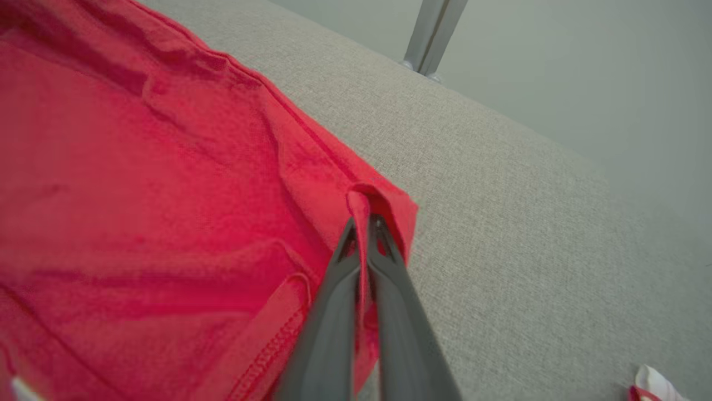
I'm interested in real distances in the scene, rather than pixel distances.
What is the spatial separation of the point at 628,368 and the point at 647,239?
143 millimetres

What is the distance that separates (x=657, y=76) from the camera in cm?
40.8

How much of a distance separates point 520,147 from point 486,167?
0.224 ft

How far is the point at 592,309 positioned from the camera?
0.567 ft

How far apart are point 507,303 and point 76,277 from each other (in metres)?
0.220

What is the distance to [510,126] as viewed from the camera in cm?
29.8

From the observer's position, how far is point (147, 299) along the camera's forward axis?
0.118 metres

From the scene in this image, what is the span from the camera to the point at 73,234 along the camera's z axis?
0.410 ft

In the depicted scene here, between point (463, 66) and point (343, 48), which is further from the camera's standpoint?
point (463, 66)

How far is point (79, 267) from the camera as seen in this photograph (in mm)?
118

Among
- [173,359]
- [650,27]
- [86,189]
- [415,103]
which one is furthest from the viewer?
[650,27]

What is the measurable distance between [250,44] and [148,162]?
16.1 centimetres

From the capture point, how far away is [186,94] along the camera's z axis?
0.590ft

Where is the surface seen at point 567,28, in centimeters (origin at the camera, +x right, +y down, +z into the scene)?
(34.1, -27.9, 43.1)

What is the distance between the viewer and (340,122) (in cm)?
21.7

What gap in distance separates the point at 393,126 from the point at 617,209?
0.226m

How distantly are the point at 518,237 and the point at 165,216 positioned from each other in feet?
0.721

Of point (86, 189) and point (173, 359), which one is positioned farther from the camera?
point (86, 189)

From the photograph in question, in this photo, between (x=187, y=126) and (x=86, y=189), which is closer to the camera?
(x=86, y=189)

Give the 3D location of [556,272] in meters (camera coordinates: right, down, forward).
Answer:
(0.135, 0.049, 0.183)

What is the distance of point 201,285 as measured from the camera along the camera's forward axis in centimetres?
12.4

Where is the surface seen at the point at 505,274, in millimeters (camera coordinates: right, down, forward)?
(94, 47, 173)

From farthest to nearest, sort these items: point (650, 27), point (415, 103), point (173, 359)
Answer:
point (650, 27) > point (415, 103) > point (173, 359)
